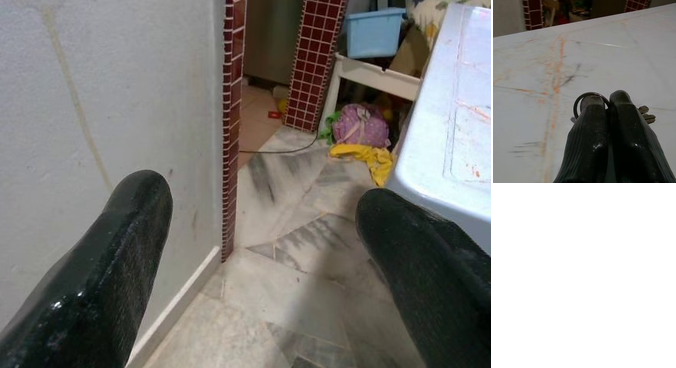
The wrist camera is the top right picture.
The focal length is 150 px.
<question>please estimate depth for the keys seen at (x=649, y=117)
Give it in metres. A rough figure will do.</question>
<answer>0.12 metres</answer>
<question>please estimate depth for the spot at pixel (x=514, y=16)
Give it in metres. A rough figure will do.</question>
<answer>0.53 metres</answer>
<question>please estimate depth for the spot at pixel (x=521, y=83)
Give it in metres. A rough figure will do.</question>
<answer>0.14 metres</answer>
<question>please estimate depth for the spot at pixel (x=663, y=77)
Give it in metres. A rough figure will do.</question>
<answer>0.17 metres</answer>
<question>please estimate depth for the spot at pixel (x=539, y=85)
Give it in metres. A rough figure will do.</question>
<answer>0.14 metres</answer>
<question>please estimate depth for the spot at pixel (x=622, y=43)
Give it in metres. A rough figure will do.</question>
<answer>0.22 metres</answer>
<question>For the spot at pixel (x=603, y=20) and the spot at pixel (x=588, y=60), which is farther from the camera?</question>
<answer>the spot at pixel (x=603, y=20)</answer>
